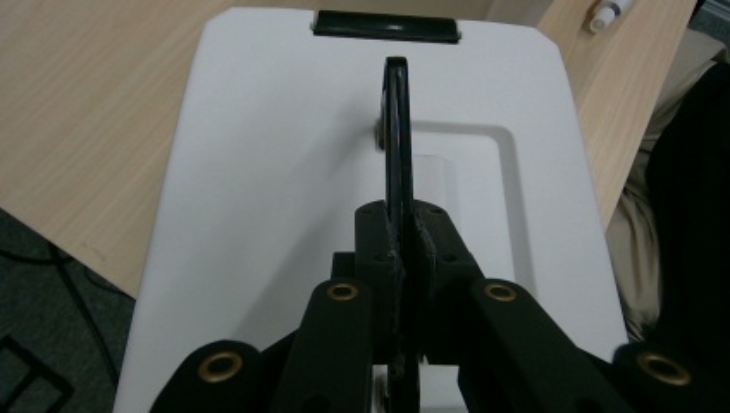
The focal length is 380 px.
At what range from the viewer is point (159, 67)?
0.298m

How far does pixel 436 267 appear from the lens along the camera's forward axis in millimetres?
75

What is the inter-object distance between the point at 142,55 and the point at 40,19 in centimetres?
9.3

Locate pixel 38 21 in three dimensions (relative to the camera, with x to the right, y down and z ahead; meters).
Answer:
(-0.269, -0.153, 0.307)

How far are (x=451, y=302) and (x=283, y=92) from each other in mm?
118

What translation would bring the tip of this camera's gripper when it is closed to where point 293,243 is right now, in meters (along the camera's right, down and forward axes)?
(-0.034, 0.005, 0.015)

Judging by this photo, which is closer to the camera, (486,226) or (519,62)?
(486,226)

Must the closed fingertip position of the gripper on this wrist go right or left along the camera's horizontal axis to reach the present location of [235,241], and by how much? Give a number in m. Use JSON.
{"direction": "left", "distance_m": 0.053}

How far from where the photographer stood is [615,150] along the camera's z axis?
29.6 cm

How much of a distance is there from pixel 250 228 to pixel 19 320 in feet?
3.457

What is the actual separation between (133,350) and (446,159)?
0.129 m

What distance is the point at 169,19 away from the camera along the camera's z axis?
0.315 m

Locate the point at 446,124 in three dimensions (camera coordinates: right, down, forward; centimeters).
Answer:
(3.5, -3.5, 16.1)

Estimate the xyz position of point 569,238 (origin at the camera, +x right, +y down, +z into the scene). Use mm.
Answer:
(80, 12, 145)

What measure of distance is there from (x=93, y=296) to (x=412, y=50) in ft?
3.213

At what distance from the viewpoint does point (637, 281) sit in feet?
1.114

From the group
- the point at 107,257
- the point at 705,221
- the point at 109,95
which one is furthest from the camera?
the point at 705,221

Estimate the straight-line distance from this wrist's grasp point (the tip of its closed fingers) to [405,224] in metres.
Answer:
0.019

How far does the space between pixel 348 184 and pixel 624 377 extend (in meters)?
0.105

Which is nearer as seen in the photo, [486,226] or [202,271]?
[202,271]

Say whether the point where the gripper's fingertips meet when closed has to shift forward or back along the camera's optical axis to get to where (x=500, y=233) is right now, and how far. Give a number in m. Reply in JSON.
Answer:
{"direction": "forward", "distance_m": 0.040}

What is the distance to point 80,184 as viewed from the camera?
26.4 cm

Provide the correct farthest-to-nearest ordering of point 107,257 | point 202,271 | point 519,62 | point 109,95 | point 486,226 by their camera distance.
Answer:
point 109,95 → point 107,257 → point 519,62 → point 486,226 → point 202,271

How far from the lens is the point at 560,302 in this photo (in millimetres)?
135

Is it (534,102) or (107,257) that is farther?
(107,257)

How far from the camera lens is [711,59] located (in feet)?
1.388

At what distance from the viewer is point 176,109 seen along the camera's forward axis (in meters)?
0.287
